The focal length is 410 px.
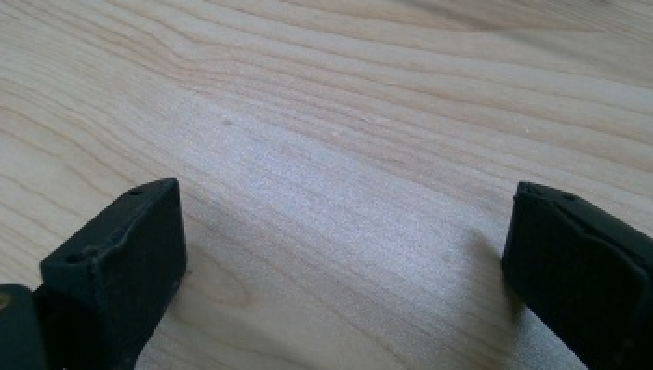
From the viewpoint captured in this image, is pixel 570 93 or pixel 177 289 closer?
pixel 177 289

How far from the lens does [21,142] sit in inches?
4.54

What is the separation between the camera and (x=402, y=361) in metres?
0.092

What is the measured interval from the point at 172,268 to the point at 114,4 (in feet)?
0.361

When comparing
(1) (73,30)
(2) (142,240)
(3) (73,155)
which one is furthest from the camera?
(1) (73,30)

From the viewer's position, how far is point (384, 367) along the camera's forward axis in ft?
0.300

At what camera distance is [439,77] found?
5.17 inches

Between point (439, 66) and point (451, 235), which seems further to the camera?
point (439, 66)

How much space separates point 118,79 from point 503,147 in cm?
12.1

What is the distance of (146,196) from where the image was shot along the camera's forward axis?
7.8cm

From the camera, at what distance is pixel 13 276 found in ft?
0.321

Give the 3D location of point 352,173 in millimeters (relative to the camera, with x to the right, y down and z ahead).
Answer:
(7, -3, 114)

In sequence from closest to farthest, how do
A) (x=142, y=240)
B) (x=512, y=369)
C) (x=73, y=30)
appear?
(x=142, y=240) → (x=512, y=369) → (x=73, y=30)

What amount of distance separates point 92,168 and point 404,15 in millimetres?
114

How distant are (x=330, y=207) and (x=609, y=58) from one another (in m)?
0.108

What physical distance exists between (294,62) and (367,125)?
0.110 feet

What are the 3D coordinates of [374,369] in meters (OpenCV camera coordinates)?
(0.011, 0.042, 0.091)

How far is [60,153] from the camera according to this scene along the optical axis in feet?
0.374

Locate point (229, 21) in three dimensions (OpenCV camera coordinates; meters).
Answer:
(-0.034, -0.057, 0.140)

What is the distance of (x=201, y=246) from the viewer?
0.103m

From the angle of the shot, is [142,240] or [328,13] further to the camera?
[328,13]

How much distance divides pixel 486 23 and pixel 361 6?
0.144 feet

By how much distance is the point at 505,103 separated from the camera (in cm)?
12.8
